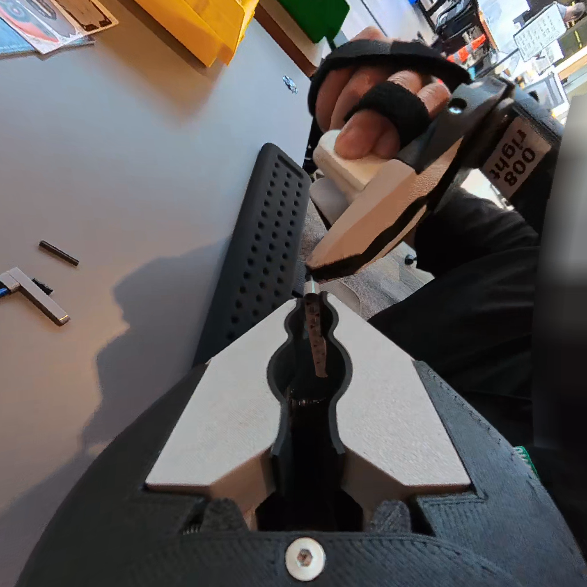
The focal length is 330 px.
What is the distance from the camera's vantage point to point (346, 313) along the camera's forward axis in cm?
11.8

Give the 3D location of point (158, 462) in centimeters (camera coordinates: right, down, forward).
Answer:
(-2.8, 3.6, 6.7)

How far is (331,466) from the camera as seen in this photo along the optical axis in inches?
14.35

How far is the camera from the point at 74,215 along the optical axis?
0.339m

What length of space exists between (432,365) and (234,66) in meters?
0.556

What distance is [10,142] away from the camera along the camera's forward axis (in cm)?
32.9

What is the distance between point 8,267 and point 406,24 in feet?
17.899

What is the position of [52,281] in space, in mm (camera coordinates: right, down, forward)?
(-207, -5, 305)

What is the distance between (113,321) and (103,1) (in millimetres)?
402

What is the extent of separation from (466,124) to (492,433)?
0.151 metres

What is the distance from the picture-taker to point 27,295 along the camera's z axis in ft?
0.944

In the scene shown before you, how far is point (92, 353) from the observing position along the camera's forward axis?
30.1 cm

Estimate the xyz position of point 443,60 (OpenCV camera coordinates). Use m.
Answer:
(0.082, -0.122, 0.189)

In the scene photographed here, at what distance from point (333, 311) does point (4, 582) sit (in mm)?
297

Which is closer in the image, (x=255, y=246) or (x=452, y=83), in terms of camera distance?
(x=452, y=83)

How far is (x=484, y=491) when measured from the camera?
0.185 feet

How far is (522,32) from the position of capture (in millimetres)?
3022

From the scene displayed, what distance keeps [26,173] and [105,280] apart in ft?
0.364

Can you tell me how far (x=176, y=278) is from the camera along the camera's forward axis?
380 mm
